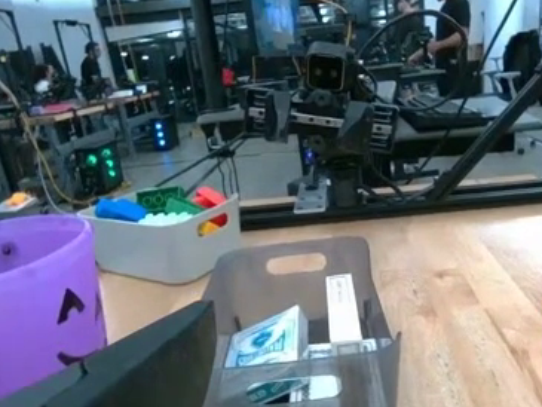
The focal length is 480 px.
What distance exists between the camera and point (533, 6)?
466.4cm

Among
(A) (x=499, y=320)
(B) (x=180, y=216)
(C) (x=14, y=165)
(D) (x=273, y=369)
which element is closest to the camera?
(D) (x=273, y=369)

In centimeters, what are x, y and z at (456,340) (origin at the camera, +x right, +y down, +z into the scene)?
(16.2, 12.0, 39.8)

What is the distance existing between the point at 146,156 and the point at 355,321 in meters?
5.10

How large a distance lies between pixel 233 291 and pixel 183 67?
489.9cm

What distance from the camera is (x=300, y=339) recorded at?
0.37 m

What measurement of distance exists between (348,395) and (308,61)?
0.40m

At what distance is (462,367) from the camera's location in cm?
36.1

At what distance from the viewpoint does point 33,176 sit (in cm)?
446.2

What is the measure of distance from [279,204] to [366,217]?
16.0 centimetres

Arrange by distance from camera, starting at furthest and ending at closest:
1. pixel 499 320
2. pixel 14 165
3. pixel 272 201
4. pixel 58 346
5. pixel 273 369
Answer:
pixel 14 165, pixel 272 201, pixel 499 320, pixel 58 346, pixel 273 369

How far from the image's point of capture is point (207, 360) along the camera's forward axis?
10.1 centimetres

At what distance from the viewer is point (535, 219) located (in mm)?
635

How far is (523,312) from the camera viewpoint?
42.0 centimetres

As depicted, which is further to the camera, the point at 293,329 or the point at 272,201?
the point at 272,201

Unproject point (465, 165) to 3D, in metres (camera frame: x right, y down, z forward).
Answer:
(0.294, -0.058, 0.698)

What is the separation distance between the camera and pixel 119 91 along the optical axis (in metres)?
5.08

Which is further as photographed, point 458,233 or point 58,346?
point 458,233

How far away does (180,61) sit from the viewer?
5.04 metres

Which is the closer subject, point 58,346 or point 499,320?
point 58,346

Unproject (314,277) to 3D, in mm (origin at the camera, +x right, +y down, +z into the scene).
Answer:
(43, 71, 461)

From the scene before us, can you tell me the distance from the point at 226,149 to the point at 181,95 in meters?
4.10
